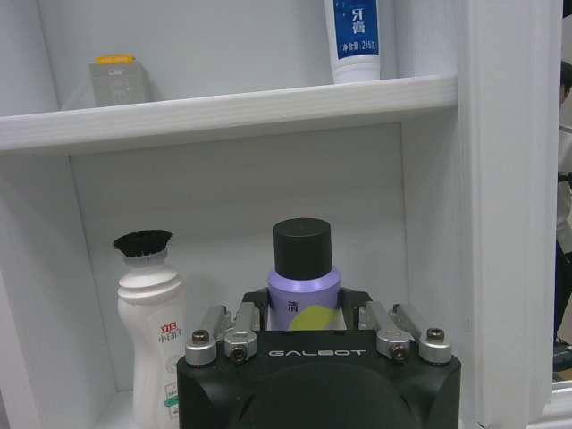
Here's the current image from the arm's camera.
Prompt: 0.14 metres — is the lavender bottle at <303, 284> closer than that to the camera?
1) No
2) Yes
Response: 1

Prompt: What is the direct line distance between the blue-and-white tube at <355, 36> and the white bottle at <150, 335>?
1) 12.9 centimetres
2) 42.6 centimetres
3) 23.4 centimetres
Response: 3

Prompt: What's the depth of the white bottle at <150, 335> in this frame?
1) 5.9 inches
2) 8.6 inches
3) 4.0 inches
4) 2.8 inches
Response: 2

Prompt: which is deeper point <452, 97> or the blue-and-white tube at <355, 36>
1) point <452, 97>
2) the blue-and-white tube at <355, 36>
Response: 2

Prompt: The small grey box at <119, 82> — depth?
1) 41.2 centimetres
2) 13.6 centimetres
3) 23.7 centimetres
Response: 3

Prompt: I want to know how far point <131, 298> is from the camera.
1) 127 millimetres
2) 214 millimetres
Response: 2

